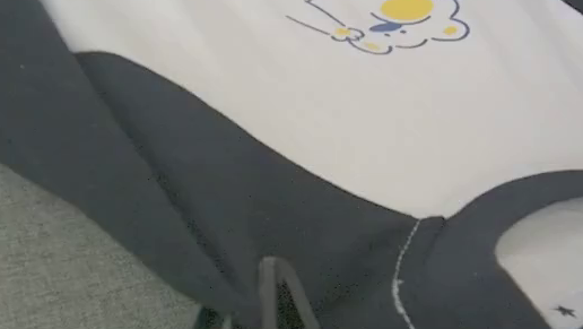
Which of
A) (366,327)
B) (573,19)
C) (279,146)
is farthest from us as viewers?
(573,19)

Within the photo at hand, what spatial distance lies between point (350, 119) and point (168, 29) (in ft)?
0.277

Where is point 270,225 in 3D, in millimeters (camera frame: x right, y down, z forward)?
(-7, 19, 172)

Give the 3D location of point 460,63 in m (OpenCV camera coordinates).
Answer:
(0.077, -0.046, 0.260)

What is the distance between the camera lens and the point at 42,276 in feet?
0.524

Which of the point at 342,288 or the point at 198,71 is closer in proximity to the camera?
the point at 342,288

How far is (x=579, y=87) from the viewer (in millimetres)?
267

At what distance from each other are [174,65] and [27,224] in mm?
85

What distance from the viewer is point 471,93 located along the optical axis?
0.249 m

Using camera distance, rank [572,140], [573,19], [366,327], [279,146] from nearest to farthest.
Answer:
[366,327]
[279,146]
[572,140]
[573,19]

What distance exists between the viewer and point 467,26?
0.920ft

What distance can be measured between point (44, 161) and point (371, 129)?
120mm

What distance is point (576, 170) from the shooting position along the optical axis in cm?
21.8

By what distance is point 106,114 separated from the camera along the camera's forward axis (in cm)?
17.4

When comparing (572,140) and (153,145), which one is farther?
(572,140)

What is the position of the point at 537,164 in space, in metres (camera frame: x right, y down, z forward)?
(0.099, 0.000, 0.228)

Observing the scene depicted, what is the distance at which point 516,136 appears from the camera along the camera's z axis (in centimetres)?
23.6

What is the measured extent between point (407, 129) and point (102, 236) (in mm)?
124

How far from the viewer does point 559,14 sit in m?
0.309

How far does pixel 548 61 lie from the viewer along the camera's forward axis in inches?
10.77

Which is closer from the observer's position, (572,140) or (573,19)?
(572,140)

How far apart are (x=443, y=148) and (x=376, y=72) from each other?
4.7 centimetres

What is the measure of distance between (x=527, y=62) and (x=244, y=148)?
157mm
